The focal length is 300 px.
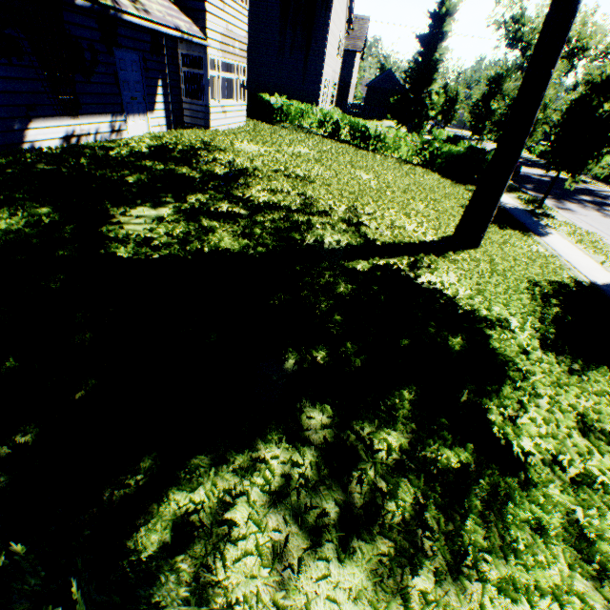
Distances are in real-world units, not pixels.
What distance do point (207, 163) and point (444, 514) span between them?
9.53 metres

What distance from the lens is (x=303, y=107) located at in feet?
62.9

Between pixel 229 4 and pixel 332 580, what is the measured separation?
16.9 m

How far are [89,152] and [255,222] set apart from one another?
4.92 meters

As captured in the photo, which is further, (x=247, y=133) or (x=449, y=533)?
(x=247, y=133)

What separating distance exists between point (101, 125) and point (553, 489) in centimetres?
1225

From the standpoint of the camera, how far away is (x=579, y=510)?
2998 millimetres

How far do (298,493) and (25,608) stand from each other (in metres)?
1.61

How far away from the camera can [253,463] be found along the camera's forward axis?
2.52 metres

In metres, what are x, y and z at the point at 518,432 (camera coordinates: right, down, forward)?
(2.43, 1.45, 3.48)

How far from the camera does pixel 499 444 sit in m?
3.29

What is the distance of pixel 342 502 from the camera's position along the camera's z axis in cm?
248

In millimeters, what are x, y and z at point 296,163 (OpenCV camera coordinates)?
(-310, -5413, 11664)

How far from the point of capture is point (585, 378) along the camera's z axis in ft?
16.5

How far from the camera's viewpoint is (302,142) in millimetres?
15969

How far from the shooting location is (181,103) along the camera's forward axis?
1212cm

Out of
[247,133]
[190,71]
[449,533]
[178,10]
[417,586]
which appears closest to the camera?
[417,586]

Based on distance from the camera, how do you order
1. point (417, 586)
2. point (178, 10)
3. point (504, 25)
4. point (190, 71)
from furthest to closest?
point (504, 25), point (190, 71), point (178, 10), point (417, 586)

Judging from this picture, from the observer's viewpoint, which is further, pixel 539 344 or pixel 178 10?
pixel 178 10

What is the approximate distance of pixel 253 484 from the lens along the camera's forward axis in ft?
7.84

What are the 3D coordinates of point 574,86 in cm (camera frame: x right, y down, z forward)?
(3327, -2703, 3769)

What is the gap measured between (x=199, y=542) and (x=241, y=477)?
1.53 ft

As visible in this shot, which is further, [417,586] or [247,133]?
[247,133]
